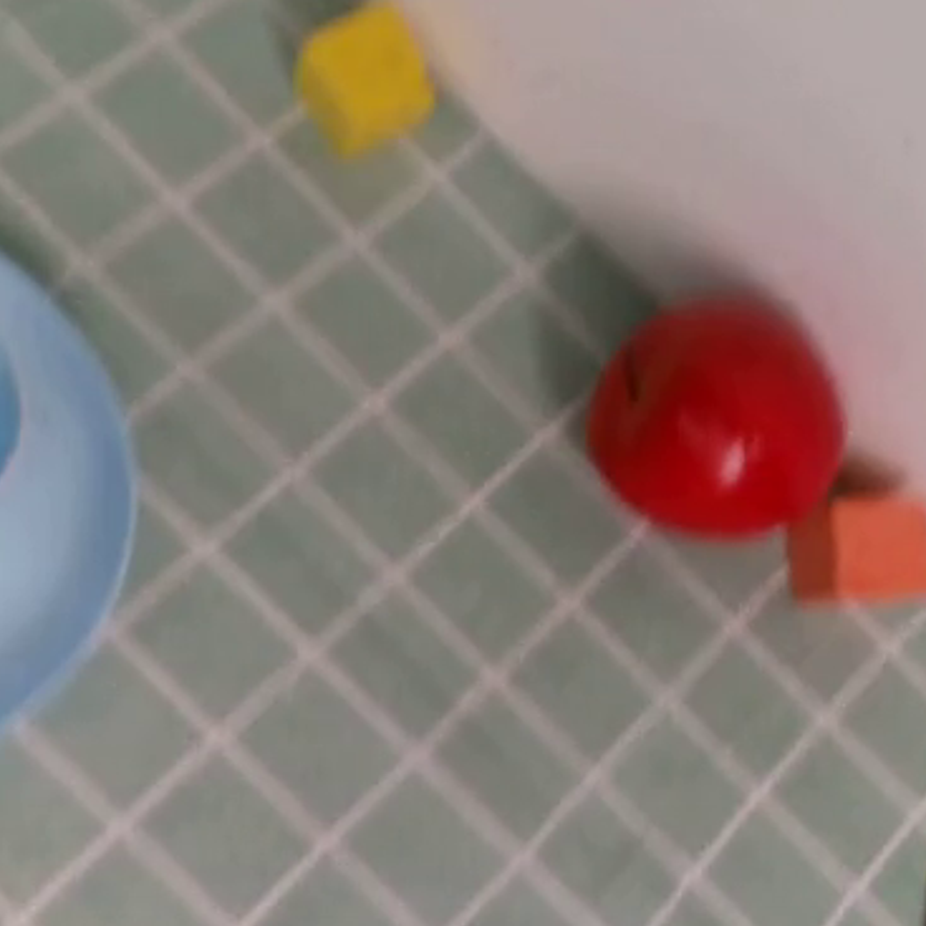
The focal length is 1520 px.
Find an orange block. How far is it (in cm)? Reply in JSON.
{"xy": [861, 551], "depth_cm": 52.7}
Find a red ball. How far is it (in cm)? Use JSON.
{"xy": [717, 432], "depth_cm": 48.1}
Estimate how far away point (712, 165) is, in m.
0.493
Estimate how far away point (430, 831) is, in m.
0.489
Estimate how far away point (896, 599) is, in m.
0.569
